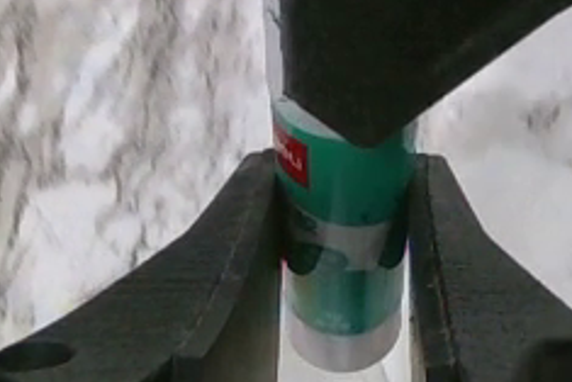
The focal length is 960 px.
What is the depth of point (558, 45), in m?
0.323
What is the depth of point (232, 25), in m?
0.327
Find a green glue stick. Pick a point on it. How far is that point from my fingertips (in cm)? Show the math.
Where the fingertips would meet: at (349, 179), depth ≈ 14.9 cm
Green glue stick: at (344, 193), depth ≈ 12.4 cm
Forward = object depth - fingertip depth = 12.4 - 14.9 = -2.5 cm
Right of the fingertips ≈ 0.0 cm
Down from the fingertips ≈ -0.1 cm
Total distance = √(forward² + right² + down²) = √((-2.5)² + 0.0² + (-0.1)²) = 2.5 cm
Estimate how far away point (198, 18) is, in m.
0.329
